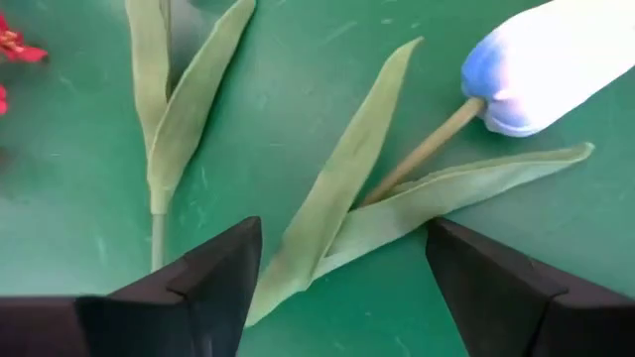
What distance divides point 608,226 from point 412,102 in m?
0.061

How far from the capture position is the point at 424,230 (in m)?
0.097

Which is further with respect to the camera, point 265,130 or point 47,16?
point 47,16

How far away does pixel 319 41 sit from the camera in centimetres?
11.3

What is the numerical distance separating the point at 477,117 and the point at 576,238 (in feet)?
0.136

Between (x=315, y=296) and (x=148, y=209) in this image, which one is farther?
(x=148, y=209)

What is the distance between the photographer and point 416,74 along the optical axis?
0.102 m

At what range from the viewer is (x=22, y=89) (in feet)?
0.513

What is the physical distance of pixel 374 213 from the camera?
97 mm

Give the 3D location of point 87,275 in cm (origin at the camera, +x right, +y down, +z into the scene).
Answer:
(-9.1, 3.9, 12.8)

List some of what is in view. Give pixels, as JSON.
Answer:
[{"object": "white bud flower", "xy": [542, 68]}]

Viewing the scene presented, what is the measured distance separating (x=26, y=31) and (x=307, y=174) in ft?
0.558

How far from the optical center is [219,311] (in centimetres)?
7.1

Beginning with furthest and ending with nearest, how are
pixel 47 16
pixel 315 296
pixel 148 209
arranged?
1. pixel 47 16
2. pixel 148 209
3. pixel 315 296

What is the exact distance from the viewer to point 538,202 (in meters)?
0.088

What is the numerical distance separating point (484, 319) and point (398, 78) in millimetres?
70

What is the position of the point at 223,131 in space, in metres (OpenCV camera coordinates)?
(-0.034, -0.017, 0.120)

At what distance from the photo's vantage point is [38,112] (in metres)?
0.151
